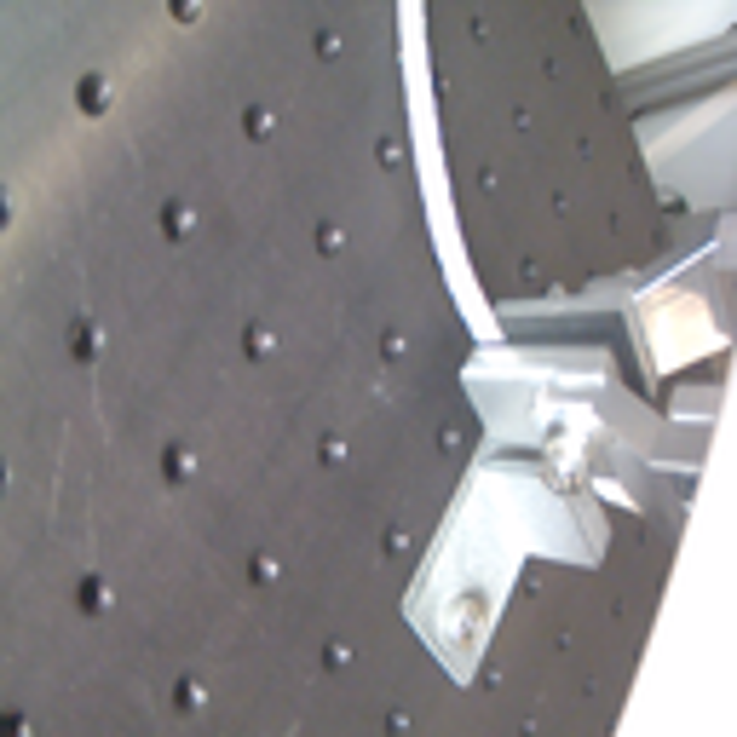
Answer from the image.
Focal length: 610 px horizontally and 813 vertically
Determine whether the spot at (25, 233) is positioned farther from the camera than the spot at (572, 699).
no
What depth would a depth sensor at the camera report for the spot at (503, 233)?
17.2 cm
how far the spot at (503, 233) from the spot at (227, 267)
8.6 cm
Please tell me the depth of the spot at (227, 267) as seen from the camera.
12.2 cm
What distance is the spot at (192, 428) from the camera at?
11.7 cm
